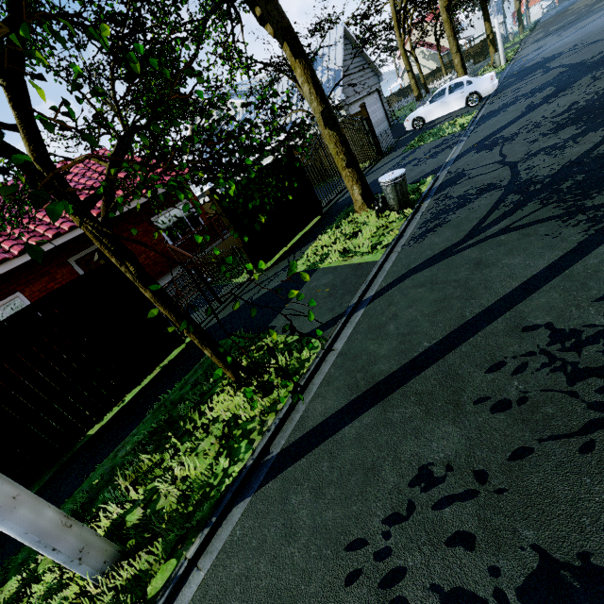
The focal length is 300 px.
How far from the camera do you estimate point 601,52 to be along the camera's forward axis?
11406 mm

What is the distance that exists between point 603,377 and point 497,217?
11.9 ft

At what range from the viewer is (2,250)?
9008mm

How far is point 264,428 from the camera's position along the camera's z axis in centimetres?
380

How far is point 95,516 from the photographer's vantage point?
3859 millimetres

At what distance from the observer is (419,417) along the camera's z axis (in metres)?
2.88

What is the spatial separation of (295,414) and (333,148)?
7174 mm

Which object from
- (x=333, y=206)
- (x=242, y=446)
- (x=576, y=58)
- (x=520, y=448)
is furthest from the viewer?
(x=576, y=58)

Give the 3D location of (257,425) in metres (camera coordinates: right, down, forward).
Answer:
(-0.58, 1.59, 3.91)

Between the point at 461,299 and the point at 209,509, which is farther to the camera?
the point at 461,299

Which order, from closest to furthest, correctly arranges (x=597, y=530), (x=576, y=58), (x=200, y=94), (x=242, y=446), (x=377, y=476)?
(x=200, y=94) < (x=597, y=530) < (x=377, y=476) < (x=242, y=446) < (x=576, y=58)

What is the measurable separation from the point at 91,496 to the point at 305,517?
3473 mm

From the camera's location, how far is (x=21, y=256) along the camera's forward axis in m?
8.90

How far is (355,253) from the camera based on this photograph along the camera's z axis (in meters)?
6.96

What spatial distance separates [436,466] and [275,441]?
1818 millimetres

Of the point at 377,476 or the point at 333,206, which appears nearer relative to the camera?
the point at 377,476

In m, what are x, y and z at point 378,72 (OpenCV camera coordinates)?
(5.05, -15.08, 19.81)

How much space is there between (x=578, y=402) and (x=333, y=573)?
2.26 metres

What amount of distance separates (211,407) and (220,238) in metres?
9.03

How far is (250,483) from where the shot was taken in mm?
3238

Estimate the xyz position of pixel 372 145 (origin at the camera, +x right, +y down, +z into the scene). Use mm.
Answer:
(3487, -7746, 14977)

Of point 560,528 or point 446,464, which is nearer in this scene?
point 560,528

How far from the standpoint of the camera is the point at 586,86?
884 centimetres
